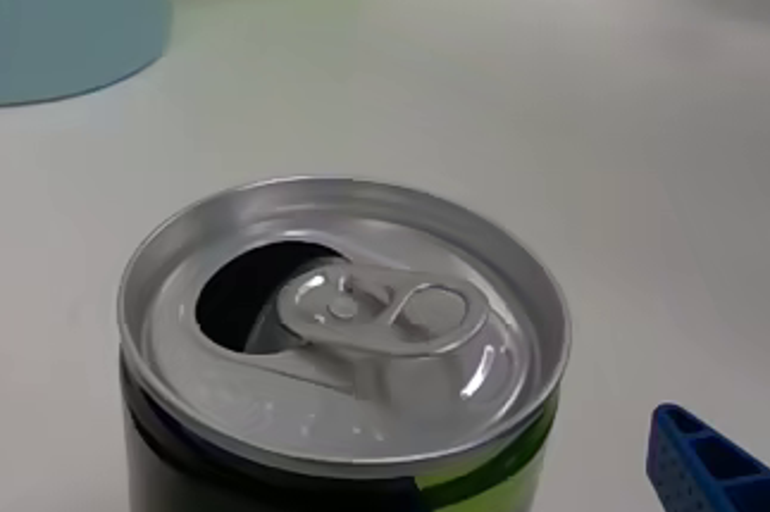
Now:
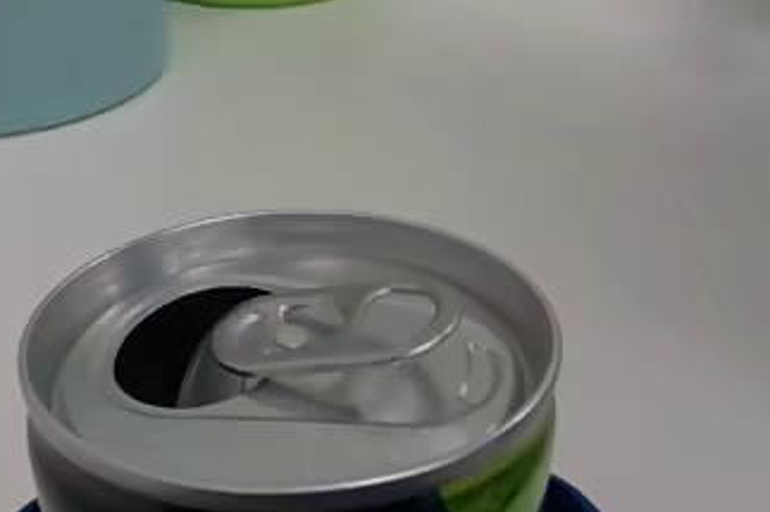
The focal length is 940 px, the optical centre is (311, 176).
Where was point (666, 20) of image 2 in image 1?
[646, 10]
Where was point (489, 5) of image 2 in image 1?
out of view
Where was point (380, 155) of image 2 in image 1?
[370, 130]
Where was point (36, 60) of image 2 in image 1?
[50, 35]
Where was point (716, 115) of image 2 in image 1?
[687, 99]
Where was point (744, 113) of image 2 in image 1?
[714, 97]
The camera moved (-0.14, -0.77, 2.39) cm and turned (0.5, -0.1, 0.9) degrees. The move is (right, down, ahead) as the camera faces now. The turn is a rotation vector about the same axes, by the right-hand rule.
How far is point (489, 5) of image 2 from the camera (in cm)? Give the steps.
In image 1: out of view, so can't triangulate
Depth: about 47.6 cm
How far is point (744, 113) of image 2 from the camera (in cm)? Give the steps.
In image 1: (714, 97)
Lens distortion: small
Without the rotation = (714, 97) rotated by (-0.5, 0.1, -0.9) degrees = (714, 99)
Disparity in x = 714 - 744 = -30 px
Pixels from centre = 714 - 311 = 403 px
Depth = (focal length * move right - pixels from centre * move ahead) / disparity = (940 * (-0.14) - 403 * 2.39) / (-30) = (-131.6 - 963.17) / (-30) = -1094.77 / (-30) = 36.5 cm
